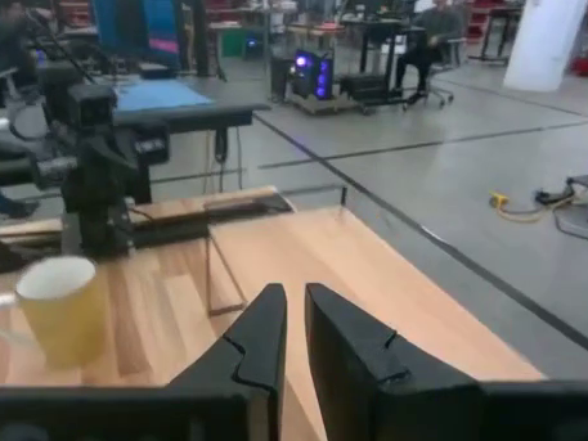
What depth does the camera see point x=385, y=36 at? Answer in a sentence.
The z-distance from the camera to point x=385, y=36 is 4.74 metres.

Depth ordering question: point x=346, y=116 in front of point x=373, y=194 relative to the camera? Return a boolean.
False

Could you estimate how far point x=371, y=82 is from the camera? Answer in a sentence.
Point x=371, y=82 has a depth from the camera of 4.84 metres.

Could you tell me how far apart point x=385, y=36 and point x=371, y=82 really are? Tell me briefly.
Straight-line distance, point x=385, y=36 to point x=371, y=82: 0.51 metres.

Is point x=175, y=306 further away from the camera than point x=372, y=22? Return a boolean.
False

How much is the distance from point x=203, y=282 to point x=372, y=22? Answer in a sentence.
Point x=203, y=282 and point x=372, y=22 are 4.64 metres apart.

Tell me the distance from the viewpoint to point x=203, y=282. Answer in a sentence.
Along the camera's viewing axis, point x=203, y=282 is 0.67 metres out.

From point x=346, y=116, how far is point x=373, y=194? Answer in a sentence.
The distance of point x=346, y=116 from point x=373, y=194 is about 2.01 metres.

